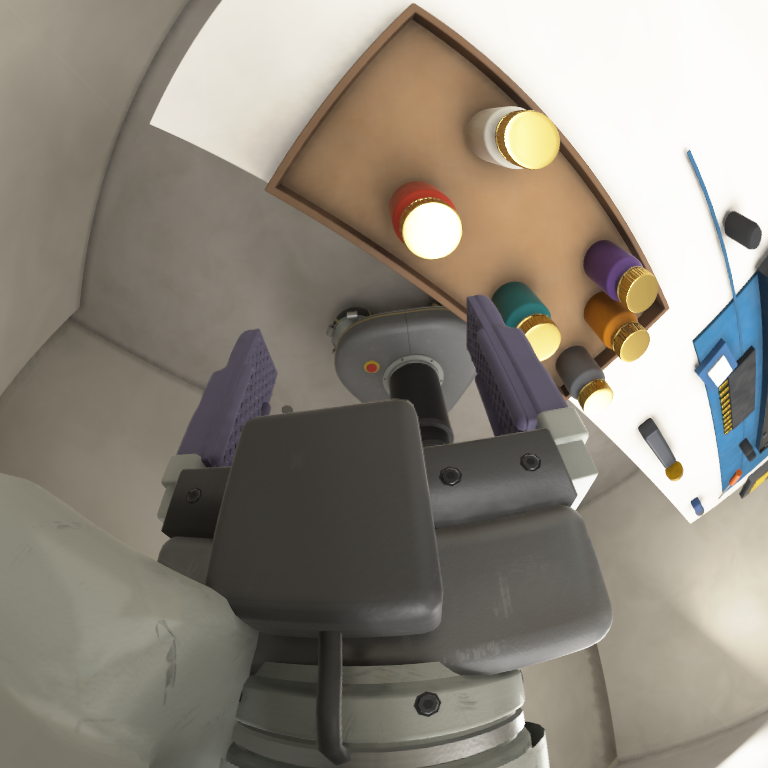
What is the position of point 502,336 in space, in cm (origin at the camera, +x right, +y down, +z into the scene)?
(4.3, -1.7, 11.7)

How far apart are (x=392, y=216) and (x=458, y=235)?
0.061 m

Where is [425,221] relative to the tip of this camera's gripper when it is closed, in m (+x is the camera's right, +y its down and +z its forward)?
(0.040, -0.098, 0.077)

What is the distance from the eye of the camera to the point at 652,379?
19.34 inches

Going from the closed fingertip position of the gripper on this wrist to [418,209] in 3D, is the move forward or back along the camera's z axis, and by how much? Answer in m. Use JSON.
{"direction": "forward", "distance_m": 0.070}

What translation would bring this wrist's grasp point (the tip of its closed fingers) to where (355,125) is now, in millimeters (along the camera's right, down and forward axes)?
(-17, -211, 90)

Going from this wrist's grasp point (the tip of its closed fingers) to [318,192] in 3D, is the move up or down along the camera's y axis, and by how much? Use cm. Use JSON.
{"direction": "up", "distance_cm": 16.1}

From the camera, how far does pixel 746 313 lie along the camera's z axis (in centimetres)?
38.1

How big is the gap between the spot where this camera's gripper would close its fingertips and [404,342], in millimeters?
856

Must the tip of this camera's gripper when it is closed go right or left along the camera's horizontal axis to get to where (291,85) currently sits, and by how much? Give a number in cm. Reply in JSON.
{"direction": "left", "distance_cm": 7.5}

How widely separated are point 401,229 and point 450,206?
42 millimetres

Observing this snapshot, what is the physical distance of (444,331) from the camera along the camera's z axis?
3.229 ft

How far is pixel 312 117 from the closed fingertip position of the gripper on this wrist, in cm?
21.8

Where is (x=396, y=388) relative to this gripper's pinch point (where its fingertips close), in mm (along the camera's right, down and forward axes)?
(45, 35, 835)

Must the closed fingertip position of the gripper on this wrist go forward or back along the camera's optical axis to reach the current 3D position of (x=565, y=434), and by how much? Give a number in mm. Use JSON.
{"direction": "back", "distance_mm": 76}

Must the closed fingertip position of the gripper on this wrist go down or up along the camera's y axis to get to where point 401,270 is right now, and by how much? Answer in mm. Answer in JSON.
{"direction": "up", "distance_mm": 90}

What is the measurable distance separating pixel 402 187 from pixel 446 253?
0.289ft

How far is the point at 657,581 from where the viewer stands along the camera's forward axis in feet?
5.413

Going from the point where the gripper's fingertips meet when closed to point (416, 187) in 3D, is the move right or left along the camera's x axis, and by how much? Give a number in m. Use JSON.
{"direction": "right", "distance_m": 0.036}

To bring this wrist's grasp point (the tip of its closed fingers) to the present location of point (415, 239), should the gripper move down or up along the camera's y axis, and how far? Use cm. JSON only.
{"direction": "up", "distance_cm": 8.7}
